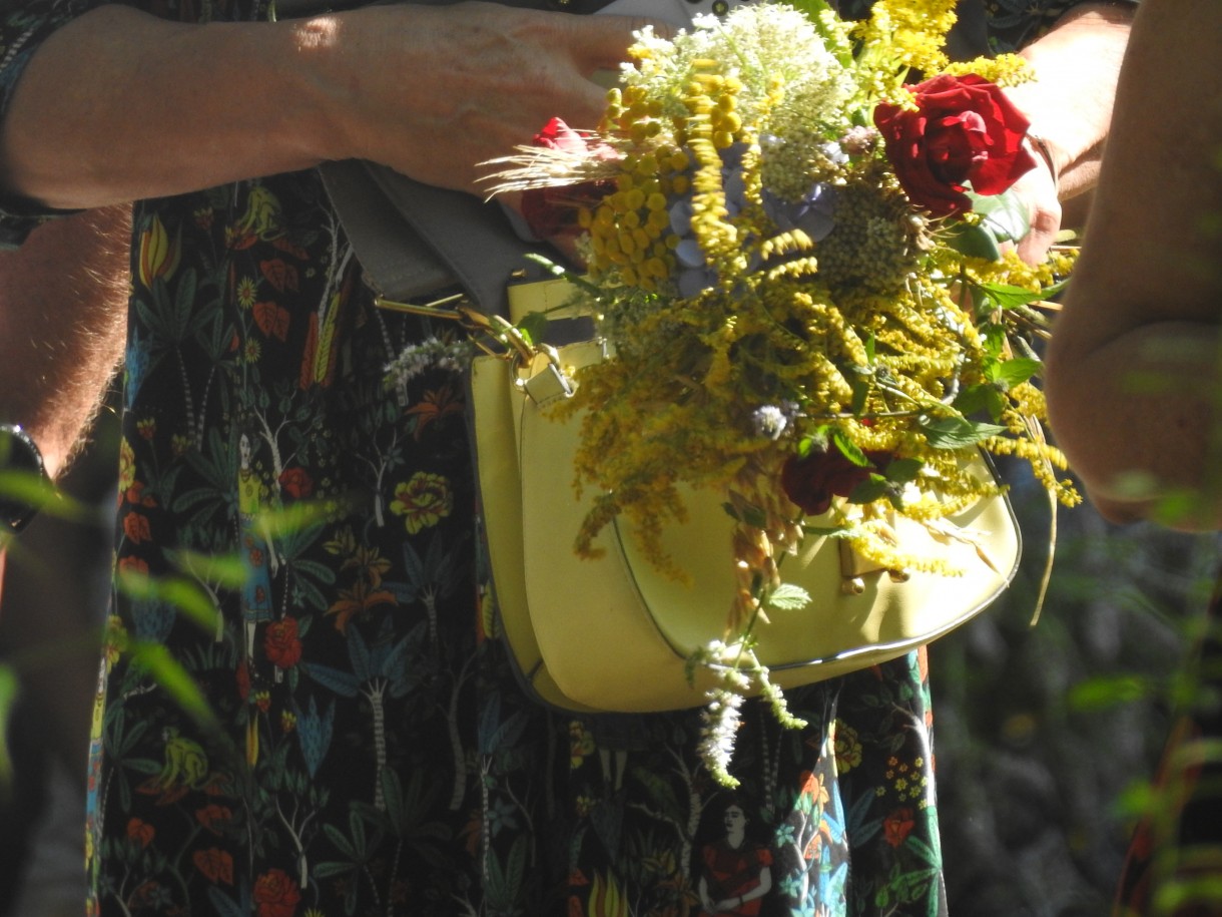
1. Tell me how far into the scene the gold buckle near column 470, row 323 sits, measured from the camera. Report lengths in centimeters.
That's 117.0cm.
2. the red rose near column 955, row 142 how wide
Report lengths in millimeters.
Around 60mm across.
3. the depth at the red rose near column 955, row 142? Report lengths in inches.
Roughly 38.6in from the viewpoint.
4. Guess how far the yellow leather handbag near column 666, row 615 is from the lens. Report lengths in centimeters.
Depth: 106.8cm.
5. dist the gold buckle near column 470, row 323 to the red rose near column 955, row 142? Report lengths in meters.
Roughly 0.298m.
